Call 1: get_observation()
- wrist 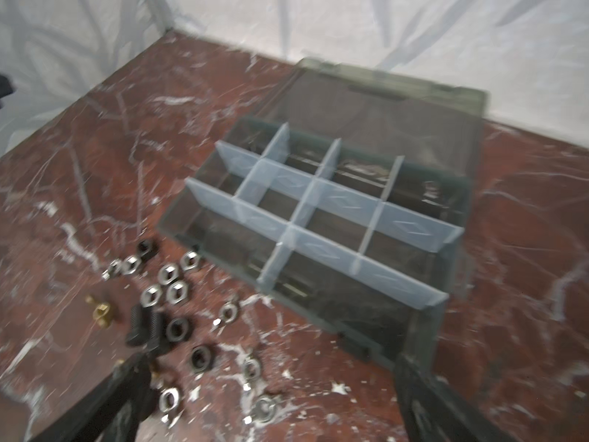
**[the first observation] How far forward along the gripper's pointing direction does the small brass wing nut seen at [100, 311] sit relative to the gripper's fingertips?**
16.4 cm

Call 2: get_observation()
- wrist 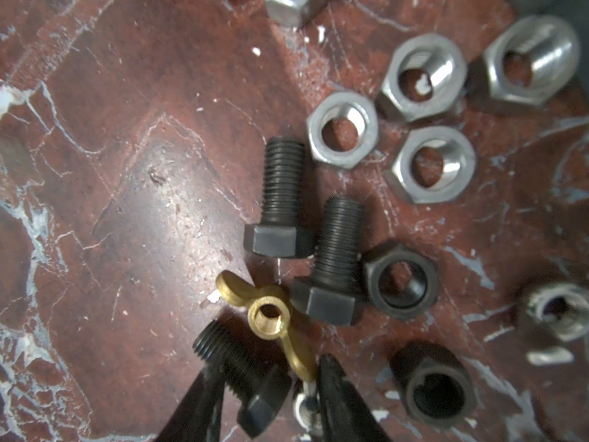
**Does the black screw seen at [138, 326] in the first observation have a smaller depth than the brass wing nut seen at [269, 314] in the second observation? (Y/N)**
N

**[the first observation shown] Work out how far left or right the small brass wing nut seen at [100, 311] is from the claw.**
Left by 20.0 cm

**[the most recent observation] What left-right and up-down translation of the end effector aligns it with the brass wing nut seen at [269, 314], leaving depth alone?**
Right by 0.1 cm, up by 0.6 cm

